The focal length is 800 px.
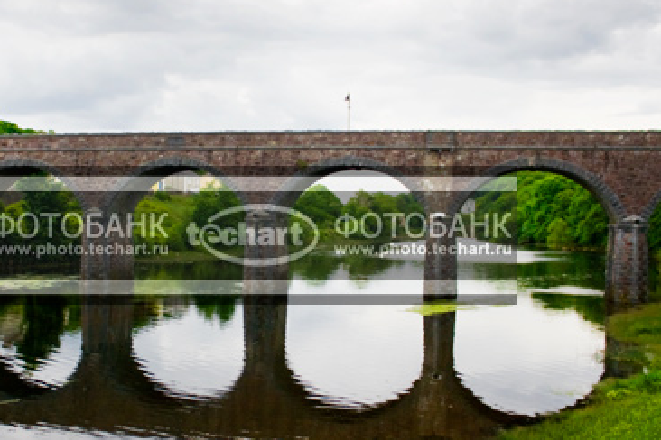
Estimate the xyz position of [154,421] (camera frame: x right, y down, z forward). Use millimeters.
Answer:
(-3884, 4453, 17300)

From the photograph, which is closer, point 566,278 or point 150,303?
point 150,303

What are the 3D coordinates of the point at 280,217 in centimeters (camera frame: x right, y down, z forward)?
(-274, -14, 4374)

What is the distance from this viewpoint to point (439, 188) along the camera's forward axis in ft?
133

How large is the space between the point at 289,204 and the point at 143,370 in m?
22.3

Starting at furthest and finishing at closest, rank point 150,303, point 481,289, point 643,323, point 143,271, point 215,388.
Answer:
point 143,271
point 481,289
point 150,303
point 643,323
point 215,388

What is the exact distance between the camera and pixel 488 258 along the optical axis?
7519cm

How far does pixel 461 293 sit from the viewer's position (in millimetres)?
43873

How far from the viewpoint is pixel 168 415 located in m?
17.8

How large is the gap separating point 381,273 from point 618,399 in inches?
1578

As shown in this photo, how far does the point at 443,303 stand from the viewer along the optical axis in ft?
127

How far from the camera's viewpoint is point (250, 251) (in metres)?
41.6

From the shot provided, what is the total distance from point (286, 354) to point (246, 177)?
17217 millimetres

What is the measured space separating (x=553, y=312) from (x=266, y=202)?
49.3 feet

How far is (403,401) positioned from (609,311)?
2070cm

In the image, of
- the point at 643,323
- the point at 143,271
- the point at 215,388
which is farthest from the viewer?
the point at 143,271

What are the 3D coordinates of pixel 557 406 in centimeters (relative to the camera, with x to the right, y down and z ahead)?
(526, 437, 1921)

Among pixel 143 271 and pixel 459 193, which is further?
pixel 143 271

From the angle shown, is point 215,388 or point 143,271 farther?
point 143,271

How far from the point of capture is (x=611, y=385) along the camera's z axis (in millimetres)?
20912

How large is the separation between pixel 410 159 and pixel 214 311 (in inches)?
497

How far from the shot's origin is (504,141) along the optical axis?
133 ft

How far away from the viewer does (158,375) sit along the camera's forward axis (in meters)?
22.1
